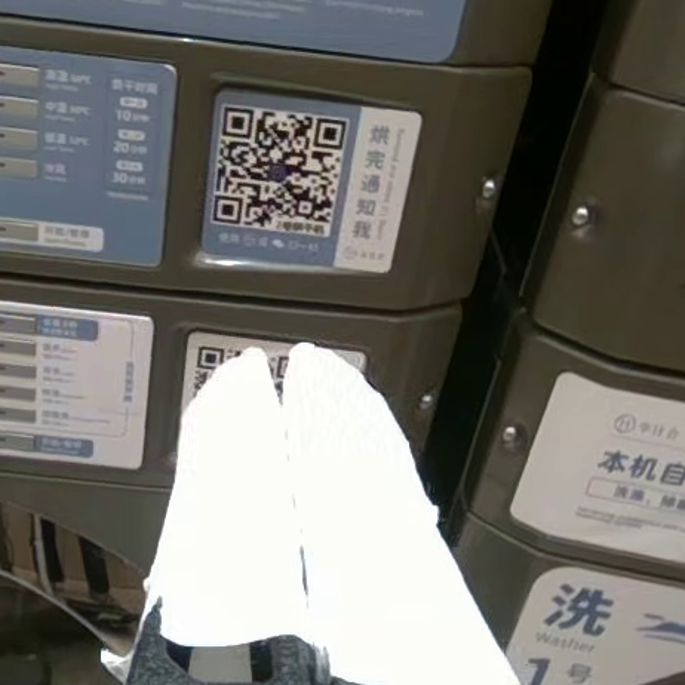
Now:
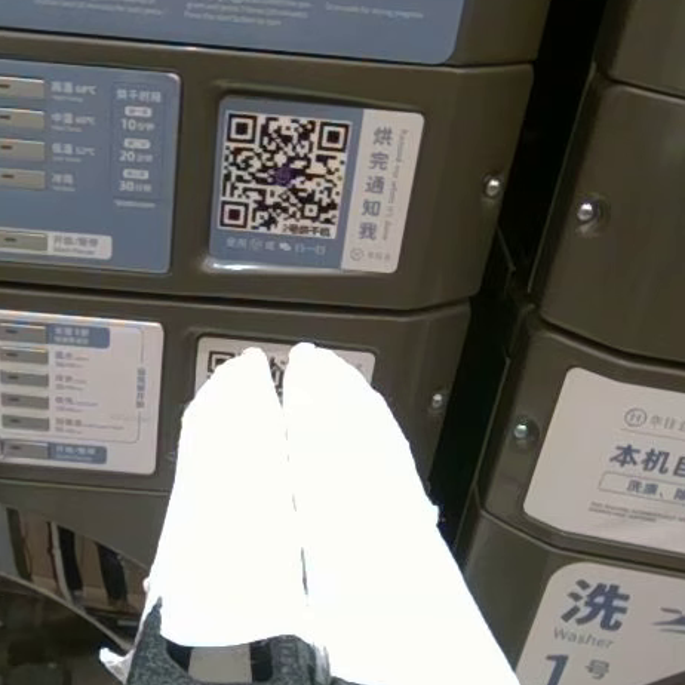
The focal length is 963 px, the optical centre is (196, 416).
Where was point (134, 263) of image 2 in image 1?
[125, 256]
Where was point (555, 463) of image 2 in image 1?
[542, 466]
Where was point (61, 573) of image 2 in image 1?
[42, 565]
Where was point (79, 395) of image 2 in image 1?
[66, 387]
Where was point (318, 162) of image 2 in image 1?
[313, 159]
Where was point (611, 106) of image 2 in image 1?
[609, 110]
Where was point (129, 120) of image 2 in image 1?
[124, 111]
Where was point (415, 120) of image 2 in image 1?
[413, 120]
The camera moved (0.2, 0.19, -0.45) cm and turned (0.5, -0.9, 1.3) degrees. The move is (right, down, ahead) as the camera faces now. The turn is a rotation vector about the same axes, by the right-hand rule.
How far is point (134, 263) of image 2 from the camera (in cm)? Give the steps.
In image 1: (125, 256)
Lens distortion: small
With the camera's turn undone = (125, 256) rotated by (-0.5, 0.9, -1.3) degrees = (137, 266)
Shift in x = 137 - 134 = 3 px, too small to triangulate
Depth by eye: about 50.8 cm
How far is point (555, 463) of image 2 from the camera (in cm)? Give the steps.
In image 1: (542, 466)
Lens distortion: small
With the camera's turn undone = (542, 466) rotated by (-0.5, 0.9, -1.3) degrees = (560, 467)
Shift in x = 560 - 555 = 5 px, too small to triangulate
Depth by eye: about 54.8 cm
